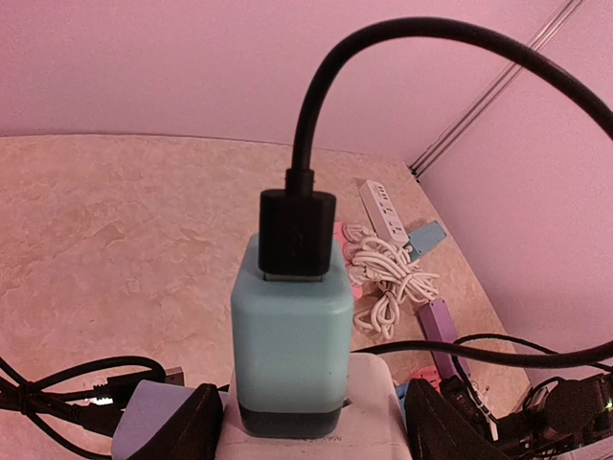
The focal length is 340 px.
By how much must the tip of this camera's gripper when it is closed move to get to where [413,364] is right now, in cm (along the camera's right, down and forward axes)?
(17.2, 16.9, 41.5)

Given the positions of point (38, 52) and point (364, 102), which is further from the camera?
point (364, 102)

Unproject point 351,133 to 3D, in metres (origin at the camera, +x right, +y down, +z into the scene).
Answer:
(0.100, -0.219, 0.742)

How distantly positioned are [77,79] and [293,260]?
493 mm

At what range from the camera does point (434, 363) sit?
532mm

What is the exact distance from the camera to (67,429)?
0.232m

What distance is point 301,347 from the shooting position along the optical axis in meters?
0.067

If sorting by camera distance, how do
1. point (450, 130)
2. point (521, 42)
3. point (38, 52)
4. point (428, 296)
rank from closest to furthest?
point (38, 52) < point (428, 296) < point (521, 42) < point (450, 130)

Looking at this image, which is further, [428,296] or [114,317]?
[428,296]

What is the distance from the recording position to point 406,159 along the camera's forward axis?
93.9 cm

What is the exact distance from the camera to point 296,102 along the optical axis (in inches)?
23.48

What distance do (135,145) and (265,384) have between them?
52.0cm

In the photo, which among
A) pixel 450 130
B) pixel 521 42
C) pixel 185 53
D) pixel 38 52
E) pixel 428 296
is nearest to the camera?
pixel 38 52

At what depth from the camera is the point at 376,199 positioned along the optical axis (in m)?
0.675

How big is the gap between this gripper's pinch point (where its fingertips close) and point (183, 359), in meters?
0.302

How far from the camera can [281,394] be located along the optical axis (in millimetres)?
71

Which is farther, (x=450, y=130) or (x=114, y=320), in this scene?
(x=450, y=130)

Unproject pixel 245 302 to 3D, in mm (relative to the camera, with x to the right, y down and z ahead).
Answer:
(-12, 14, 65)

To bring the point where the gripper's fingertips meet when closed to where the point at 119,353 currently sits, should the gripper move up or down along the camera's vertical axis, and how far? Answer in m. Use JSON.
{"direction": "down", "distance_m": 0.081}

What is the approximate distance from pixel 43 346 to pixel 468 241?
0.949 meters

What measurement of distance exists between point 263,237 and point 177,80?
490 millimetres

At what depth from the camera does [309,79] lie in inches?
22.04

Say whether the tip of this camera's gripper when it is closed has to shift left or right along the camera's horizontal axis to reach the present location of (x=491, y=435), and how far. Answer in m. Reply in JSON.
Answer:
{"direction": "right", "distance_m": 0.203}

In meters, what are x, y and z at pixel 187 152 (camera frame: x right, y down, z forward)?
(-0.200, -0.129, 0.531)

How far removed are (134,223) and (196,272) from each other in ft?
0.352

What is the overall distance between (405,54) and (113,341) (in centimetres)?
67.3

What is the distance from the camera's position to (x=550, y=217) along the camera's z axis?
679mm
